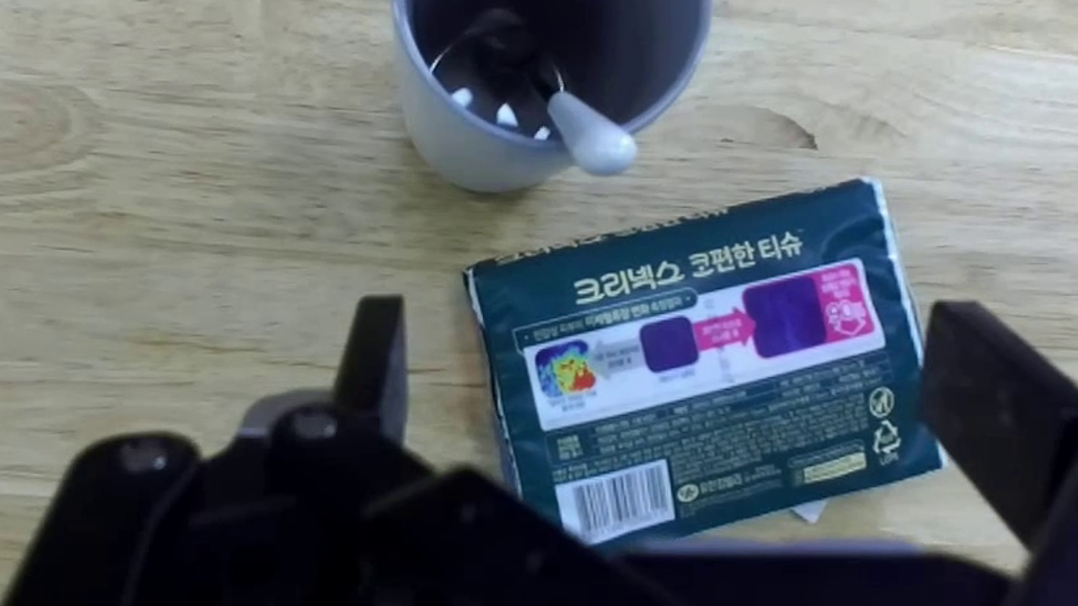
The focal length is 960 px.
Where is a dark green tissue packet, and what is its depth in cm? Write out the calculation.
Location: (694, 376)
Endpoints: (672, 222), (736, 519)
Apparent size = sqrt((736 - 672)**2 + (519 - 222)**2) = 304 px
Real size ~ 10.8 cm
Depth = focal length * real size / apparent size = 960 * 10.8 / 304 = 34.1 cm
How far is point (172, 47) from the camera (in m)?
0.360
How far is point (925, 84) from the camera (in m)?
0.395
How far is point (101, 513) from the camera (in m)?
0.099
